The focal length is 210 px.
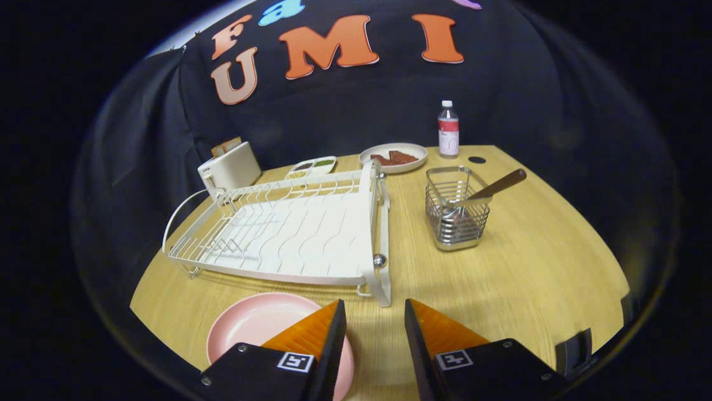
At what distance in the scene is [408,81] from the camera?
569 millimetres

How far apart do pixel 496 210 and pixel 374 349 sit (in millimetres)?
312

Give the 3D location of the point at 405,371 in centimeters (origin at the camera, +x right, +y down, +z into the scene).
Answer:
(4.5, 18.8, 13.0)

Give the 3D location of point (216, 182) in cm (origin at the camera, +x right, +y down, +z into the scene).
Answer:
(-40.8, -7.1, 51.0)

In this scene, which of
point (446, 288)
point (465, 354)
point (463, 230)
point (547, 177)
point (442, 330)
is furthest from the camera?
point (547, 177)

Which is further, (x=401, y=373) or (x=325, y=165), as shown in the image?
(x=325, y=165)

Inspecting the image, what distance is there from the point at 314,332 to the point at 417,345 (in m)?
0.056

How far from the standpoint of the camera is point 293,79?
0.608 meters

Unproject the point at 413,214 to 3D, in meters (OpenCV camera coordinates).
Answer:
(0.099, 0.026, 0.348)

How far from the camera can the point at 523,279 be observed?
0.182m

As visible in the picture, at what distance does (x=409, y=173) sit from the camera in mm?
488

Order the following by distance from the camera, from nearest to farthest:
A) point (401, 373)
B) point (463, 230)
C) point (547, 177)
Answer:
point (401, 373), point (463, 230), point (547, 177)

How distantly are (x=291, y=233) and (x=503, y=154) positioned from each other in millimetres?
633

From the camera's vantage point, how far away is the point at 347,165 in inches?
24.13

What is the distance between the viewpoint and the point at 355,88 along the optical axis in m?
0.610

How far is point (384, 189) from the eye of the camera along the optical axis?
0.377 metres

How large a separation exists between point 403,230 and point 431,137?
50.9 cm

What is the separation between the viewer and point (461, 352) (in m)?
0.056

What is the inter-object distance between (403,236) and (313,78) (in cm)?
66.8

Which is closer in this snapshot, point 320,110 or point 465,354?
point 465,354

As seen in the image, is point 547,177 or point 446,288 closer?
point 446,288

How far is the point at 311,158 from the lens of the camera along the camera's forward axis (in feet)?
2.636

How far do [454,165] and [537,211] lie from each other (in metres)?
0.263
